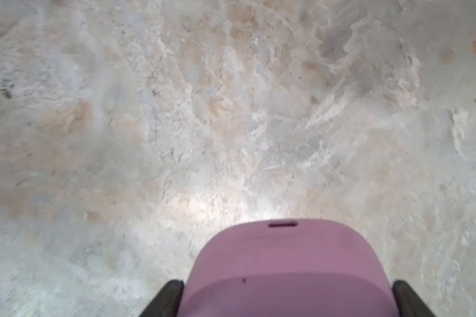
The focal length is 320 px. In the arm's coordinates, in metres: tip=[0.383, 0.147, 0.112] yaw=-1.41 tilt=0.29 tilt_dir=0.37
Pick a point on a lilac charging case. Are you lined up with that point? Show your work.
Lilac charging case: at (287, 297)
Going straight down, the gripper lands at: (284, 294)
Offset right in the image ~ 0.001 m
Offset up in the image ~ 0.013 m
Image right, in the arm's axes = (cos(yaw), sin(yaw)) = (cos(-1.41), sin(-1.41)) = (0.160, -0.987)
Image up, in the arm's axes = (-sin(yaw), cos(yaw)) = (0.987, 0.160)
Move = offset right * image right + offset up * image up = 0.001 * (0.160, -0.987) + 0.013 * (0.987, 0.160) = (0.013, 0.001) m
Target = tip + move = (0.383, 0.147) + (0.013, 0.001) = (0.396, 0.148) m
Distance to move = sqrt(0.013**2 + 0.001**2) = 0.013 m
Lined up (within 0.02 m)? 0.013 < 0.02, so yes
